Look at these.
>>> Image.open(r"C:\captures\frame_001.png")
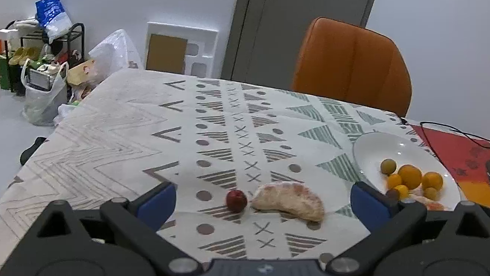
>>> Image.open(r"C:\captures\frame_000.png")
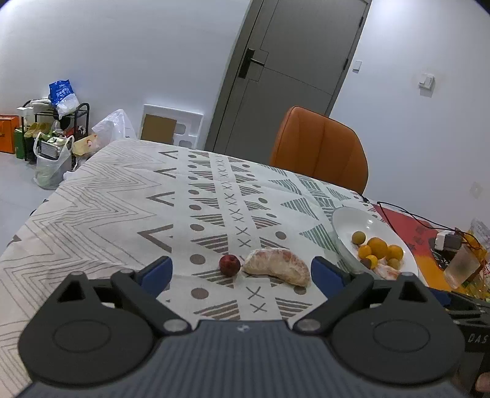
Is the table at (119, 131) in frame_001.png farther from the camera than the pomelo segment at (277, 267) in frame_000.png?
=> yes
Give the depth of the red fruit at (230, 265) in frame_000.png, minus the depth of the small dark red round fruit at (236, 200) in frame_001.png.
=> -4 centimeters
